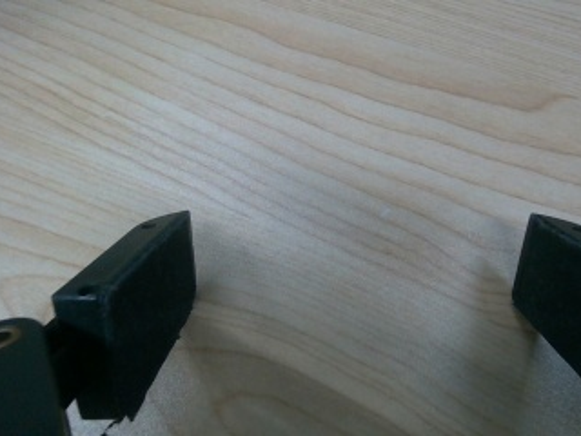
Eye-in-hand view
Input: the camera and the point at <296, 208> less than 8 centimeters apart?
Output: no
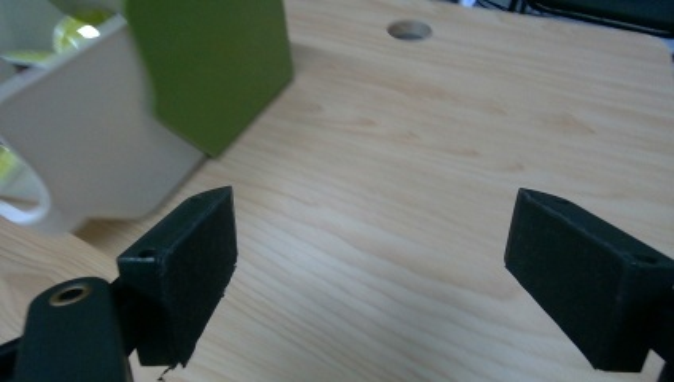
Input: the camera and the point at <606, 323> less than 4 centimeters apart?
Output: no
